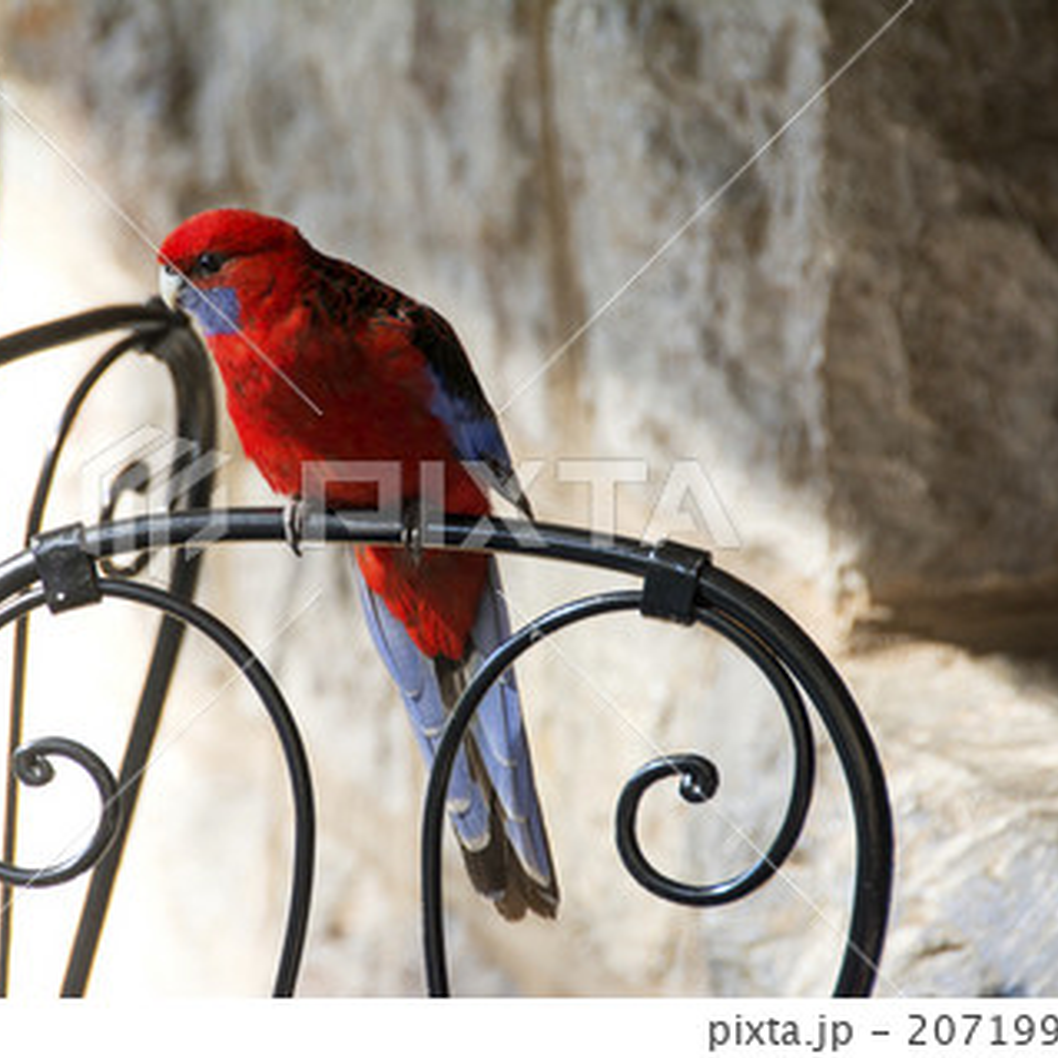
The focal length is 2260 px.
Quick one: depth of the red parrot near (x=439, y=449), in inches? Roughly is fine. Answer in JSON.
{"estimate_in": 38}
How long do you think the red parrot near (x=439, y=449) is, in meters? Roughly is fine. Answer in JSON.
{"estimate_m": 0.32}
